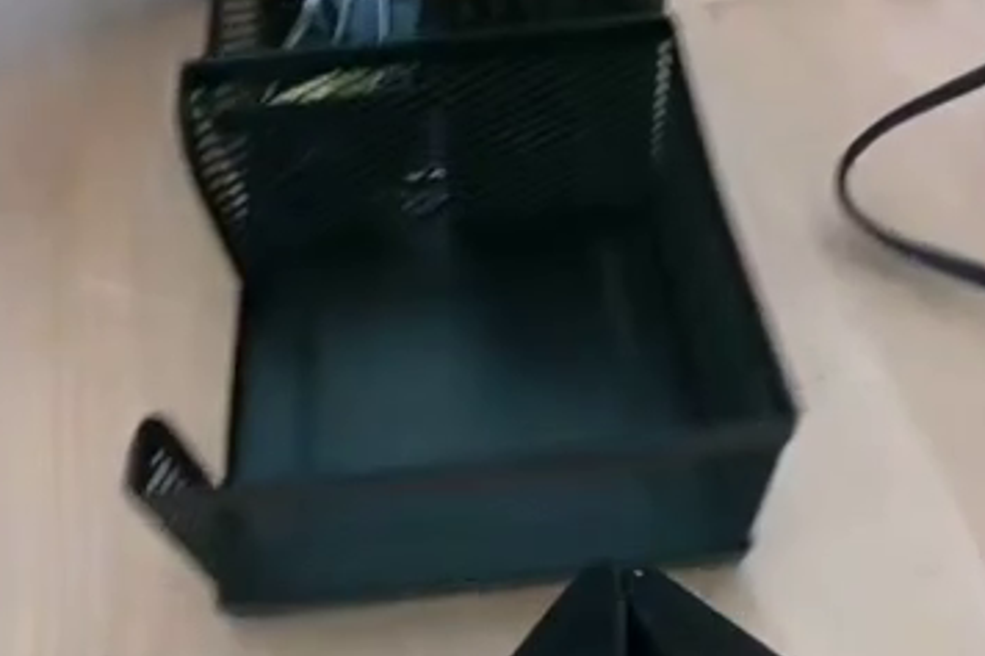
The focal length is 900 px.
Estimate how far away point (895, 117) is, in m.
0.22
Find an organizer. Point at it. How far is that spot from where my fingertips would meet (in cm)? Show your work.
Where the fingertips would meet: pixel (613, 601), depth: about 10.9 cm
Organizer: pixel (513, 413), depth: about 19.8 cm
Ahead = object depth - fingertip depth = 19.8 - 10.9 = 8.9 cm
Right of the fingertips: about -1.3 cm
Down from the fingertips: about -2.6 cm
Distance = sqrt(ahead^2 + right^2 + down^2) = sqrt(8.9^2 + (-1.3)^2 + (-2.6)^2) = 9.4 cm
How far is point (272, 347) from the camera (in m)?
0.21
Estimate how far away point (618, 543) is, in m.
0.17
